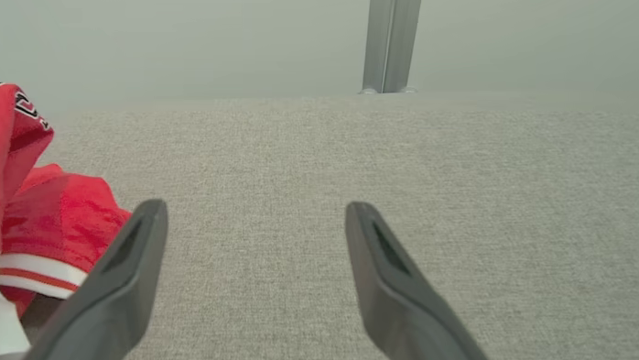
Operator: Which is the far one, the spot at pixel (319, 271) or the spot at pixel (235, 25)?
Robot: the spot at pixel (235, 25)
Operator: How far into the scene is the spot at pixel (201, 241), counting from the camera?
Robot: 9.8 in
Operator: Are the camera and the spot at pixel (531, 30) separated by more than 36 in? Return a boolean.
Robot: false
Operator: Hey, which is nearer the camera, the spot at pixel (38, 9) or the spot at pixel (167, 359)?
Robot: the spot at pixel (167, 359)
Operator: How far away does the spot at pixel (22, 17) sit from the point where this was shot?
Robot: 24.8 in
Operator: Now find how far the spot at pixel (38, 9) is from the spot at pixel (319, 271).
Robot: 26.1 in
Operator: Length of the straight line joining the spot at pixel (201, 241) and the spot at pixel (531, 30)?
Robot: 26.1 in
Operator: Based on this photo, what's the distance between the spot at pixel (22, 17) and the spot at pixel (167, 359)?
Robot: 26.8 in
